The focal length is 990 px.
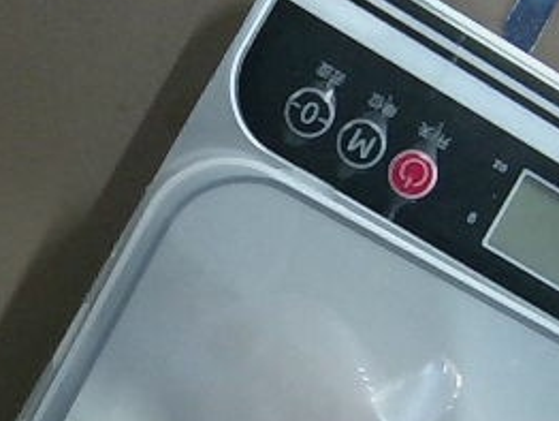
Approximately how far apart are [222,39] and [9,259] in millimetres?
77

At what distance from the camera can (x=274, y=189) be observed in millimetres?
224

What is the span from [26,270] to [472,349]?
109 mm

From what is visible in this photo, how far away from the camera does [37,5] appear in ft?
0.790

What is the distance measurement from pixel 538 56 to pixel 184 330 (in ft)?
0.392

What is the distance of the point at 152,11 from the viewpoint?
0.246 m

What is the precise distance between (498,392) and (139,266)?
88 mm

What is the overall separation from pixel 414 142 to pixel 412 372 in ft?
0.178

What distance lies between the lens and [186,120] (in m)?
0.250

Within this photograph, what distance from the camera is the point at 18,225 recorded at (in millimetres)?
245

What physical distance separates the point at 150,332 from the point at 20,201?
2.01 inches

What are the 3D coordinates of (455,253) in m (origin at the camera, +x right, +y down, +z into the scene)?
(0.042, 0.010, 0.246)

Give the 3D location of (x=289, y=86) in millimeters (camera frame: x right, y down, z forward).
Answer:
(2, -29, 236)

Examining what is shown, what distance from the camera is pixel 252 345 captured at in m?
0.227

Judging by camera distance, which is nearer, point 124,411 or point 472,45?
point 124,411

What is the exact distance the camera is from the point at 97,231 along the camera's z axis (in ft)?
0.815

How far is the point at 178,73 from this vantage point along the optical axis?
24.9 centimetres

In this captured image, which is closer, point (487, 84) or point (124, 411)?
point (124, 411)

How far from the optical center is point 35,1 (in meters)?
0.241

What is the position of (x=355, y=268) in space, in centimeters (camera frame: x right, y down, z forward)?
(1.7, 1.3, 22.9)
